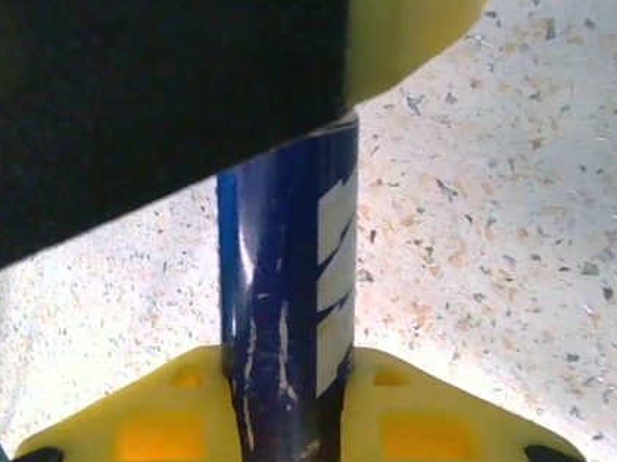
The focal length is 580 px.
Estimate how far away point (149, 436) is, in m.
0.067
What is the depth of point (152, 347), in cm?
24.1
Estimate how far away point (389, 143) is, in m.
0.156
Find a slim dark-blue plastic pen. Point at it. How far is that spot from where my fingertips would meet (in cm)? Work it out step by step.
Where the fingertips would meet: pixel (292, 383), depth ≈ 9.3 cm
Slim dark-blue plastic pen: pixel (284, 252), depth ≈ 6.7 cm
Forward = object depth − fingertip depth = 6.7 − 9.3 = -2.6 cm
Right of the fingertips ≈ -0.1 cm
Down from the fingertips ≈ -2.5 cm
Straight-line distance = √(forward² + right² + down²) = √((-2.6)² + (-0.1)² + (-2.5)²) = 3.6 cm
